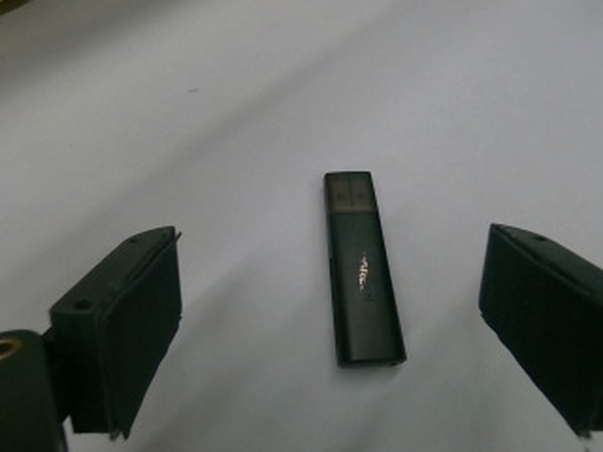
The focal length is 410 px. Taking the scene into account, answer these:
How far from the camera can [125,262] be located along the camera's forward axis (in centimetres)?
7.4

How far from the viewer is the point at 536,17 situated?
0.186 meters

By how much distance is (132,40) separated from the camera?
16.8cm

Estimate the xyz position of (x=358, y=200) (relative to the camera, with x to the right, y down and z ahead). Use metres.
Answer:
(0.018, -0.008, 0.131)

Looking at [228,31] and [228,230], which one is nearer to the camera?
[228,230]

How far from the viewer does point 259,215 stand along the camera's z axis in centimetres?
13.5

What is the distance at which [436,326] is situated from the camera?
121 millimetres

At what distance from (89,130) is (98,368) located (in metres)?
0.113

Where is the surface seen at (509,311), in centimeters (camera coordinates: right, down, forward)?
(4.4, 1.8, 8.8)

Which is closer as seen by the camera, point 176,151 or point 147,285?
point 147,285

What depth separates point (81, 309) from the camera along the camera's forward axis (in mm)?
61

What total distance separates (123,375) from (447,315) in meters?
0.093

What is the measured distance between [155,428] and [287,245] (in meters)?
0.063

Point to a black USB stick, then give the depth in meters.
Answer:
(364, 270), 0.120 meters

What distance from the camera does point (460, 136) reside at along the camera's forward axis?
0.154m

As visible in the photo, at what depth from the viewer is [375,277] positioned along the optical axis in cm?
11.9

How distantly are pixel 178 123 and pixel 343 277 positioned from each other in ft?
0.276

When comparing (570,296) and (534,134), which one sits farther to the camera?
(534,134)
